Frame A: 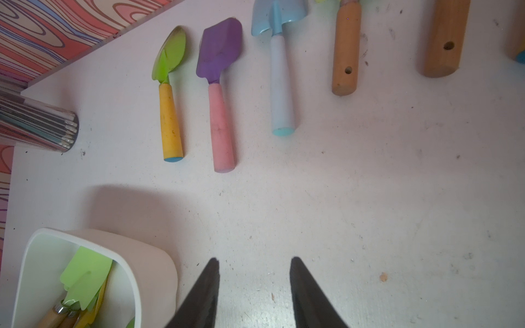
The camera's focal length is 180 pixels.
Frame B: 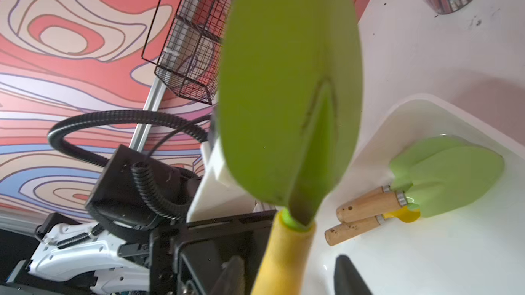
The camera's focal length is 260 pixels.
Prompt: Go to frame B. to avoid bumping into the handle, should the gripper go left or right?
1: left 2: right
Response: 1

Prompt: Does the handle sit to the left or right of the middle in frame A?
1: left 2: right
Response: 2

